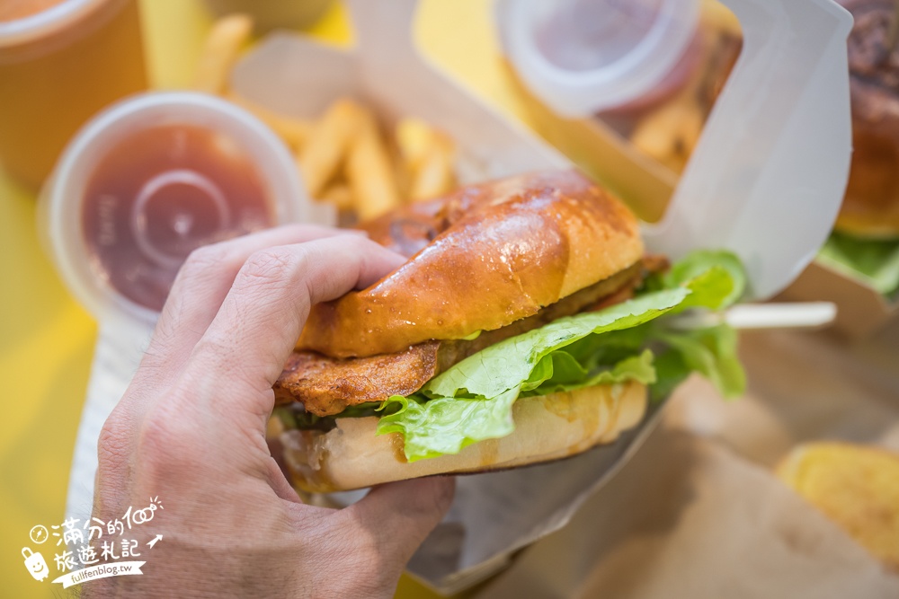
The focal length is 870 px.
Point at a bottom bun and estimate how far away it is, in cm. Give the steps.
Position in the image: (516, 449)
Edge pixels: (289, 468), (645, 409)
Apparent span = sqrt((645 - 289)**2 + (468 - 409)**2) = 361 px
Actual span ~ 8.8 cm
Depth = focal length * actual span / apparent span = 870 * 8.8 / 361 = 21.2 cm
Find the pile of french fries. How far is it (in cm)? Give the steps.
Position in the image: (341, 140)
Edge pixels: (200, 57), (434, 196)
Apparent span = sqrt((434 - 200)**2 + (196 - 57)**2) = 272 px
Actual span ~ 9.8 cm
Depth = focal length * actual span / apparent span = 870 * 9.8 / 272 = 31.3 cm
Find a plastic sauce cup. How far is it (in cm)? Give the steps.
Position in the image: (163, 197)
Edge pixels: (49, 251), (279, 140)
Apparent span = sqrt((279 - 49)**2 + (251 - 140)**2) = 255 px
Actual span ~ 8.2 cm
Depth = focal length * actual span / apparent span = 870 * 8.2 / 255 = 28.0 cm
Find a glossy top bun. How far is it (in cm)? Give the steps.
Position in the image: (480, 262)
Edge pixels: (297, 346), (623, 206)
Apparent span = sqrt((623 - 297)**2 + (346 - 206)**2) = 355 px
Actual span ~ 8.6 cm
Depth = focal length * actual span / apparent span = 870 * 8.6 / 355 = 21.1 cm
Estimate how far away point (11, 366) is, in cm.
29.1
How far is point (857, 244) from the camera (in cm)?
32.5
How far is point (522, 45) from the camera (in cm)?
34.8
